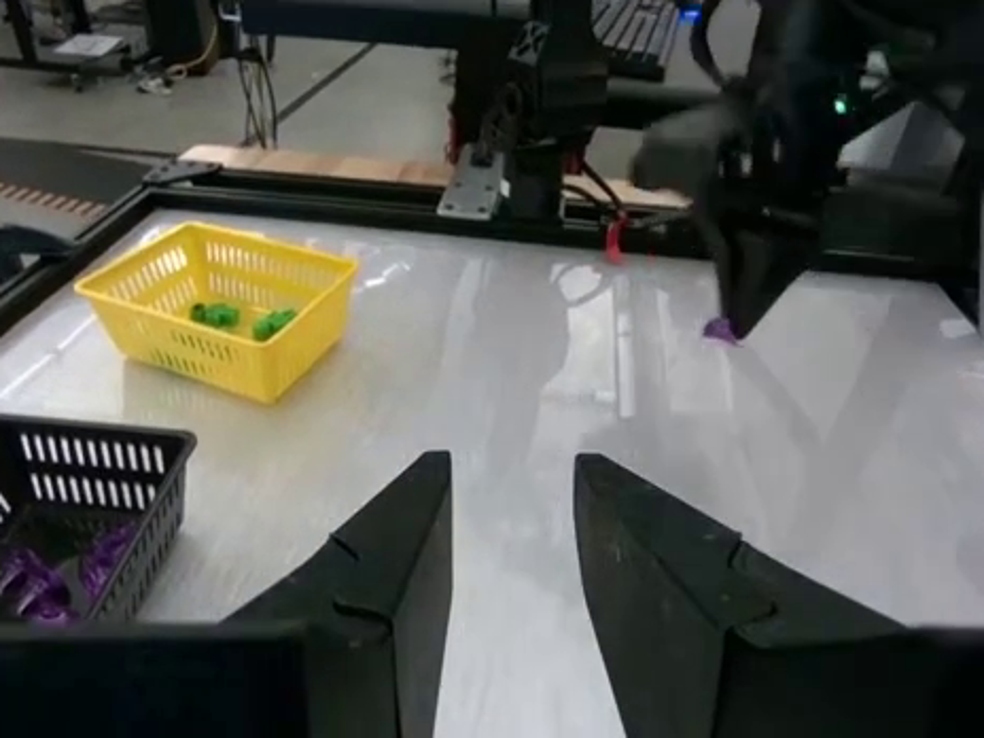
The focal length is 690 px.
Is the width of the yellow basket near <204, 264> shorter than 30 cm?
yes
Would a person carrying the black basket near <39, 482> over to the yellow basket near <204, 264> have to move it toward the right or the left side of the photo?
right
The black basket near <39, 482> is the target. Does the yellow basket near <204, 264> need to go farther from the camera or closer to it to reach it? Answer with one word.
closer
